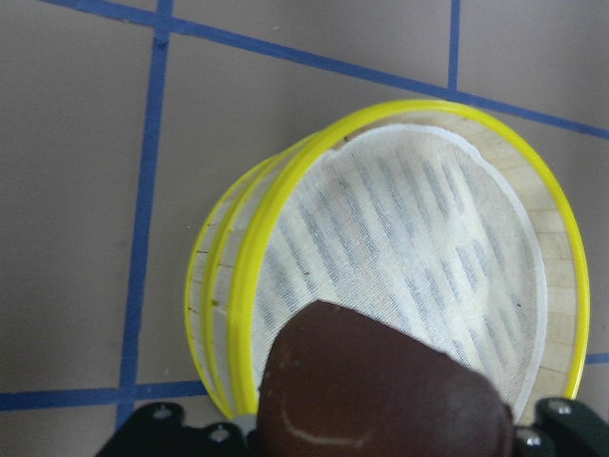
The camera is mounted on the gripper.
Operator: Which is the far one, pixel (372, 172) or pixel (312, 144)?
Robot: That would be pixel (372, 172).
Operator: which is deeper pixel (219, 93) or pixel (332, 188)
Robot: Probably pixel (219, 93).
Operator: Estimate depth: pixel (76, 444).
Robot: Close to 262 millimetres.
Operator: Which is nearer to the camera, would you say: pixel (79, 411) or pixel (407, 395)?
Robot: It looks like pixel (407, 395) is nearer.
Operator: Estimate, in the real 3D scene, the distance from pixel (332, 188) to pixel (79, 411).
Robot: roughly 201 millimetres
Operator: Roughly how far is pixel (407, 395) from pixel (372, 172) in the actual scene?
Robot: Around 154 millimetres, point to point.
